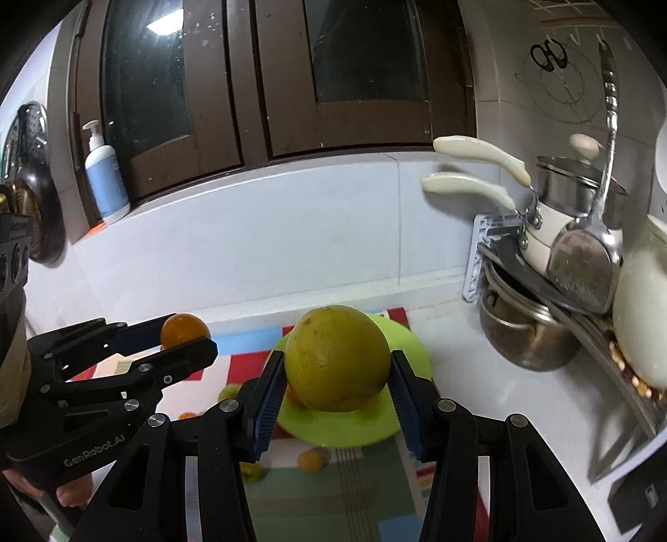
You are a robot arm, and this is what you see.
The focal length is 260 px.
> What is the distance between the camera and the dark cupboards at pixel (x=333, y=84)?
approx. 29.7 centimetres
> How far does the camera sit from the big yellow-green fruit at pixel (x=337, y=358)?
approx. 9.1 centimetres
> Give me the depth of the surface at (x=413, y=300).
approx. 42.3 centimetres
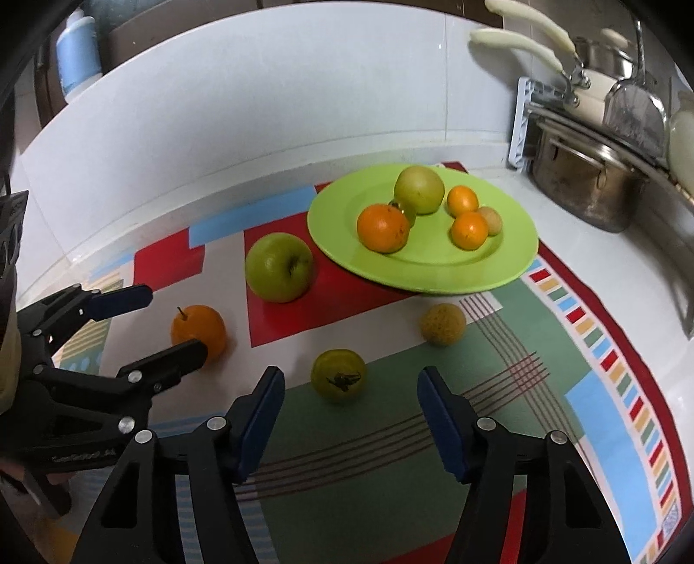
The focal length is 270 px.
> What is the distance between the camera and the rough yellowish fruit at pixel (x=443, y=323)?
approx. 14.8 centimetres
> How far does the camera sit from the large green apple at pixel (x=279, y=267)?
approx. 16.6 centimetres
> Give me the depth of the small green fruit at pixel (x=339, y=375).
approx. 12.7 centimetres
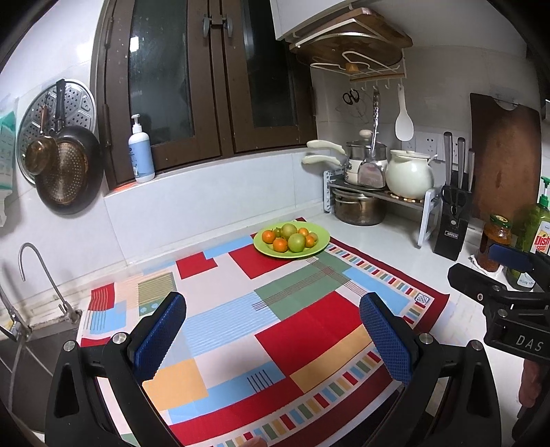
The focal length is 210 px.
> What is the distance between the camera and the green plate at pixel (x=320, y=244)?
approx. 56.9 centimetres
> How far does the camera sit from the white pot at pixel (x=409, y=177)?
approx. 46.7 centimetres
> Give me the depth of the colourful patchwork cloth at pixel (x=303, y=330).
approx. 33.4 centimetres
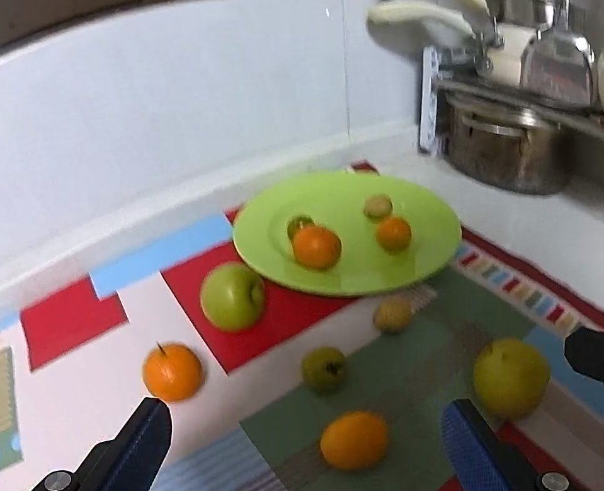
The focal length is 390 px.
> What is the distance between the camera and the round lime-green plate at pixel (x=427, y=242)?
approx. 34.8 centimetres
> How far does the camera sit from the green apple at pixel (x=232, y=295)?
approx. 26.6 centimetres
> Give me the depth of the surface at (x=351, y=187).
approx. 44.6 centimetres
